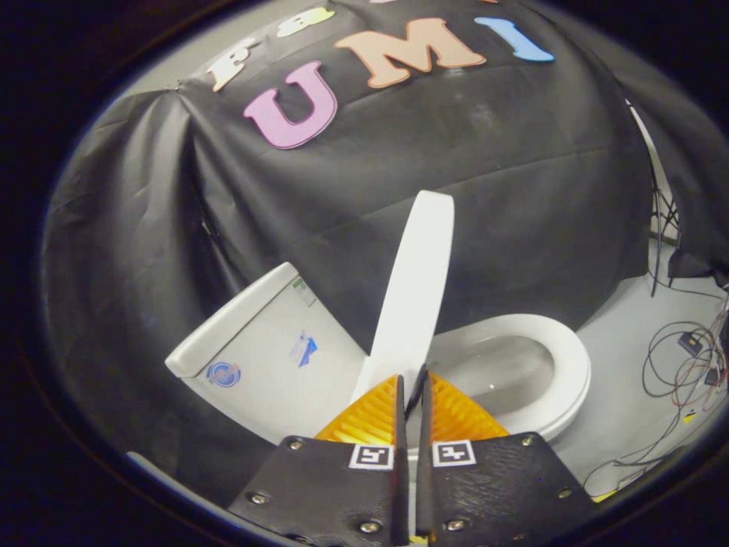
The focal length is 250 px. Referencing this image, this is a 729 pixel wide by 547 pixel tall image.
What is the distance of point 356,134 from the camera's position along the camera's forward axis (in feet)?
2.027

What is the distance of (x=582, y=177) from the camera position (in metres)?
0.457

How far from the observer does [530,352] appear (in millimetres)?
375

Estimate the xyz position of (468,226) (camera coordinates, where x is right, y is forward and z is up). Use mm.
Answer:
(291, 652, 156)

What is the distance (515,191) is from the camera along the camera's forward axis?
0.560 meters

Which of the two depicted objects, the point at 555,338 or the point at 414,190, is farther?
the point at 414,190

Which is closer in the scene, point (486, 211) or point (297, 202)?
point (486, 211)

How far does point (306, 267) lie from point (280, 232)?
0.171 m

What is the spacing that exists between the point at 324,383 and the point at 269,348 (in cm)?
14.3

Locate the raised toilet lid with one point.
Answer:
(416,281)

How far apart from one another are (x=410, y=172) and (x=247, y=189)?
1.838ft

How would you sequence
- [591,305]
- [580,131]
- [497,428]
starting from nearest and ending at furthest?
1. [497,428]
2. [580,131]
3. [591,305]

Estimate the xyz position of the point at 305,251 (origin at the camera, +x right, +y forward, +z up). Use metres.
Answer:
(-0.205, 0.841, 0.085)

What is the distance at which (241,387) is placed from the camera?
0.302 m

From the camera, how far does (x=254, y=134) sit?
2.254ft

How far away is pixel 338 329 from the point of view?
22.36 inches

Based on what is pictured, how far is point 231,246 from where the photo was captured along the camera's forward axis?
0.772m

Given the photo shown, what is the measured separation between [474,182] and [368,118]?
37.4cm
